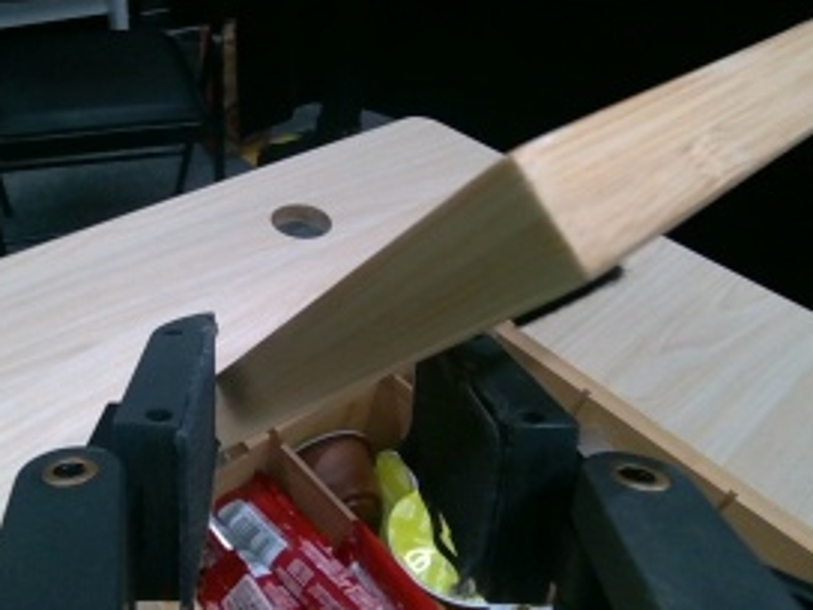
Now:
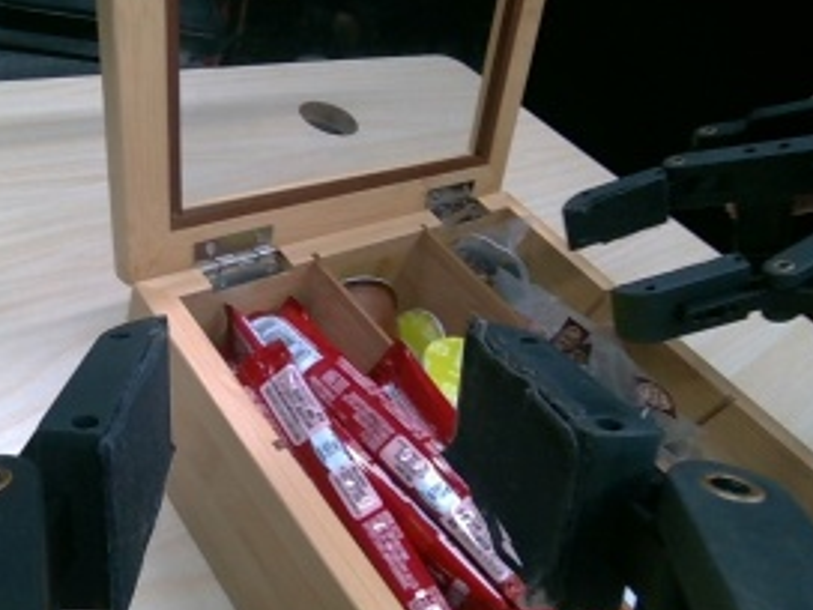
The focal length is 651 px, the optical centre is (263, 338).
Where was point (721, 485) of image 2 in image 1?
on the gripper
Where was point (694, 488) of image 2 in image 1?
on the gripper
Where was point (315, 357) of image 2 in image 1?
[280, 545]
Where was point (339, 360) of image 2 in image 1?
[303, 545]
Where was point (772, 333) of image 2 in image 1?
[802, 357]
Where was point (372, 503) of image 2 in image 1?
out of view
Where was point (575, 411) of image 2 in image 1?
on the gripper
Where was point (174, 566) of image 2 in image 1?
out of view
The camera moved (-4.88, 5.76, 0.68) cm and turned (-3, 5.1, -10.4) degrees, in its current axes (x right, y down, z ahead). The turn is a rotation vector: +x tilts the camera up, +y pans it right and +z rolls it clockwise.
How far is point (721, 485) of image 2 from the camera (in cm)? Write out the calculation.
Same point in image 1: it moves with the camera, so can't triangulate
Estimated depth ≈ 6.7 cm
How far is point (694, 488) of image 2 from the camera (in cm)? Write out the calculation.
Same point in image 1: it moves with the camera, so can't triangulate
Estimated depth ≈ 6.5 cm
